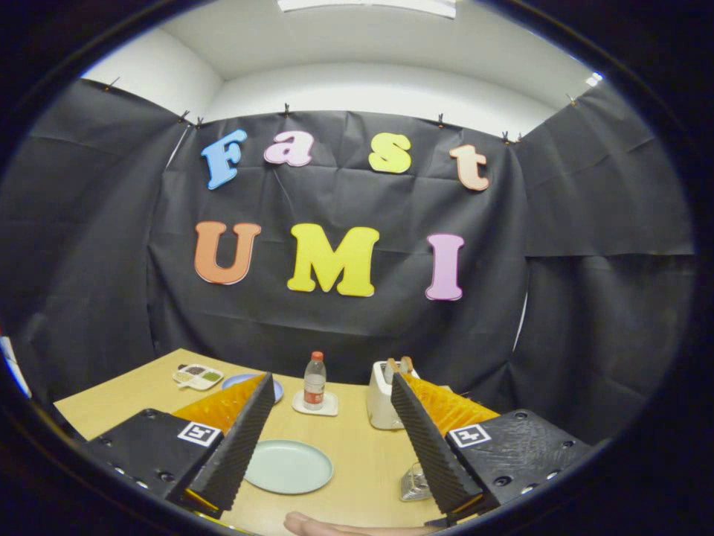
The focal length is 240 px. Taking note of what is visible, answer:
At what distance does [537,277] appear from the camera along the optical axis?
31.95 inches

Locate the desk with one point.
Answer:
(370, 461)

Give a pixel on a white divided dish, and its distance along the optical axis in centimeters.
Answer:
(198, 377), 61.1 centimeters

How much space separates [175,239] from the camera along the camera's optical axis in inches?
35.34

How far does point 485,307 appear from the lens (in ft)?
3.035

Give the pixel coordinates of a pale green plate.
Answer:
(288, 467)

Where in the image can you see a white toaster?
[381,398]

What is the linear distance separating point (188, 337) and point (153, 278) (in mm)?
394

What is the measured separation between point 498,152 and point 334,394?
144.6 centimetres

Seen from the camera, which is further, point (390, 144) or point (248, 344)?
point (390, 144)

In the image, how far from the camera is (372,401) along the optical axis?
1.927 feet

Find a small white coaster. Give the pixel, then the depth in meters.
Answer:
[315, 406], 0.590 meters

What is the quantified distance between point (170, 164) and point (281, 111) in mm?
716

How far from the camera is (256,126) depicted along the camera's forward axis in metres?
0.990

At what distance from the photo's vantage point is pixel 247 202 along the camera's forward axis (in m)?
0.959

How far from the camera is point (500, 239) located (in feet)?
3.047

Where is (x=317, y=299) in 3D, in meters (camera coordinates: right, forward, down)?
(-0.159, 0.947, 0.145)

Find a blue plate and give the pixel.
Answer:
(241, 379)

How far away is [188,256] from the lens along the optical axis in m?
0.920

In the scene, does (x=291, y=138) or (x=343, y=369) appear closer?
(x=343, y=369)

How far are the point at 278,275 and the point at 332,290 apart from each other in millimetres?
236

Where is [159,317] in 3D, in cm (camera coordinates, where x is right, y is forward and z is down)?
(-99.6, 88.1, 28.5)
